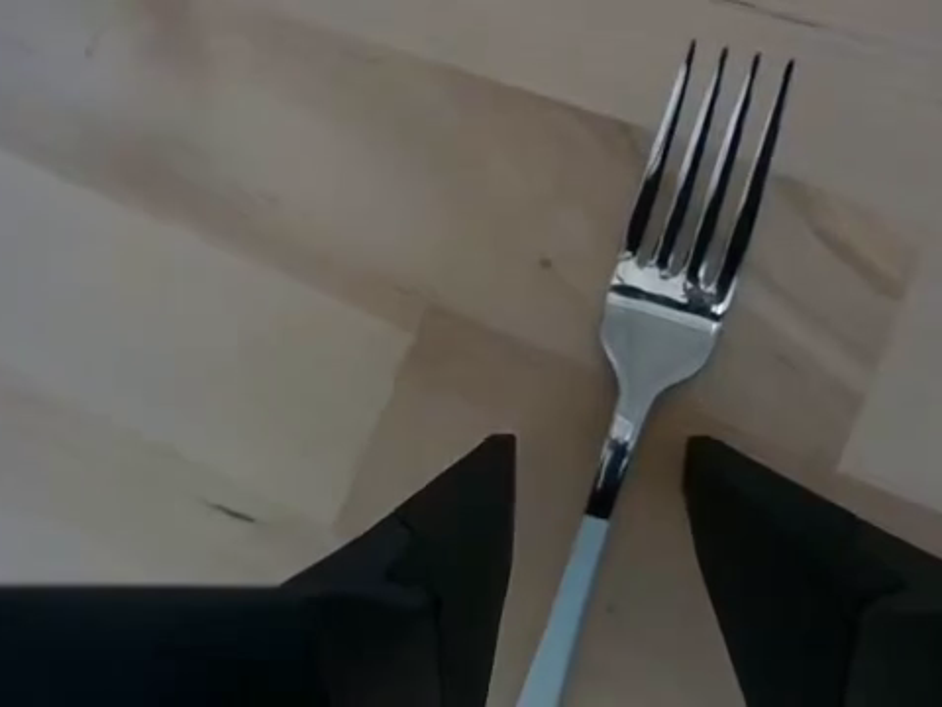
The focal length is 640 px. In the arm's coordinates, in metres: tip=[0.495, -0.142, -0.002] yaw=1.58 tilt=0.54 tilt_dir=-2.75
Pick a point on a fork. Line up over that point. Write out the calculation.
Fork: pixel (678, 295)
Where the gripper would land: (614, 470)
Error right in the picture ≈ 0.012 m
Error up in the picture ≈ 0.031 m
Picture right, in the arm's axes = (cos(yaw), sin(yaw)) = (cos(1.58), sin(1.58)) = (-0.009, 1.000)
Picture up, in the arm's axes = (-sin(yaw), cos(yaw)) = (-1.000, -0.009)
Move = error right × picture right + error up × picture up = 0.012 × (-0.009, 1.000) + 0.031 × (-1.000, -0.009) = (-0.031, 0.012) m
New position = tip + move = (0.495, -0.142) + (-0.031, 0.012) = (0.464, -0.130) m
Distance to move = √((-0.031)² + 0.012²) = 0.033 m
Lined up before moving (within 0.02 m)? 0.033 ≥ 0.02, so no
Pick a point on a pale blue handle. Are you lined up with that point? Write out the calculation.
Pale blue handle: pixel (572, 609)
Where the gripper would land: (614, 470)
Error right in the picture ≈ -0.007 m
Error up in the picture ≈ -0.023 m
Picture right, in the arm's axes = (cos(yaw), sin(yaw)) = (cos(1.58), sin(1.58)) = (-0.009, 1.000)
Picture up, in the arm's axes = (-sin(yaw), cos(yaw)) = (-1.000, -0.009)
Move = error right × picture right + error up × picture up = -0.007 × (-0.009, 1.000) + (-0.023) × (-1.000, -0.009) = (0.023, -0.007) m
New position = tip + move = (0.495, -0.142) + (0.023, -0.007) = (0.518, -0.149) m
Distance to move = √(0.023² + (-0.007)²) = 0.024 m
Lined up (within 0.02 m)? 0.024 ≥ 0.02, so no
